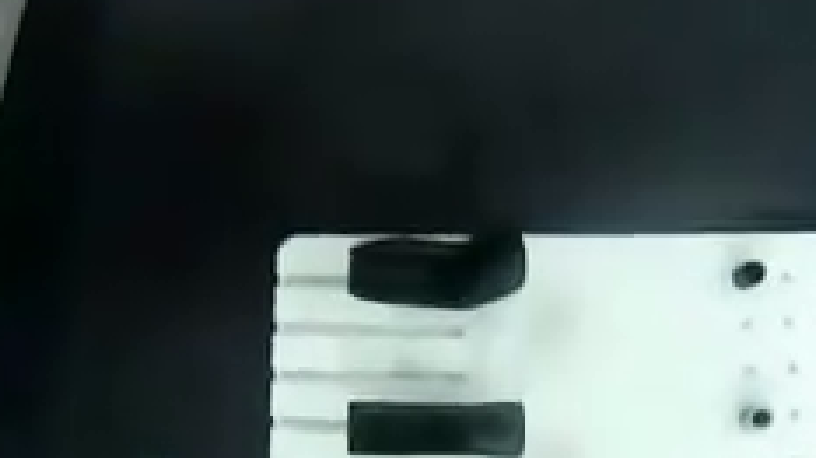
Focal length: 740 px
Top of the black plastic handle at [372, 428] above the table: 4.1 centimeters
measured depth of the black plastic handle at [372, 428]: 26.4 centimeters
